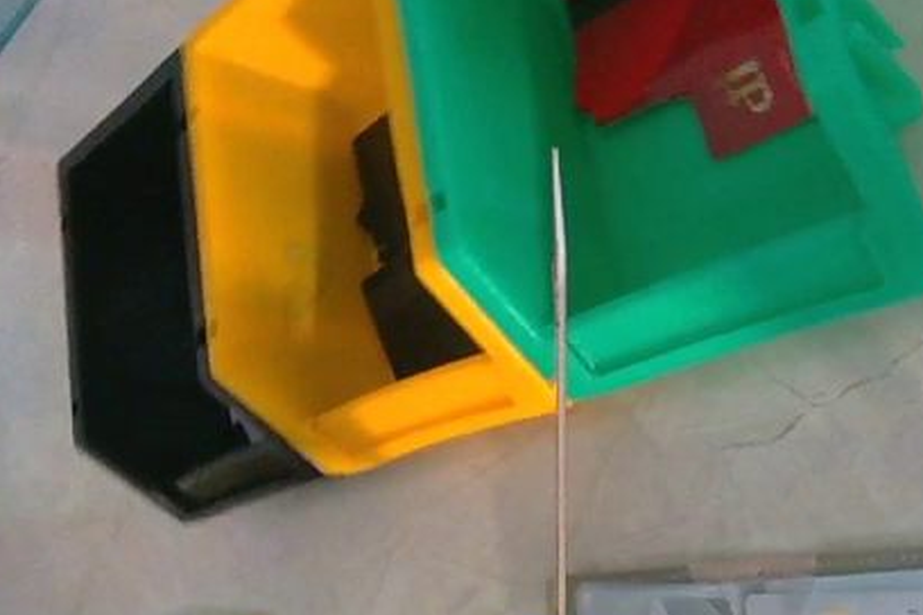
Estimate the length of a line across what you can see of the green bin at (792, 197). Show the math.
Physical size ≈ 12.8 cm
Edges: (418, 116), (890, 29)
Apparent size = √((890 - 418)² + (116 - 29)²) = 480 px
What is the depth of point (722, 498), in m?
0.279
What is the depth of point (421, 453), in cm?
36.6
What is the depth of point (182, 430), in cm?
42.6
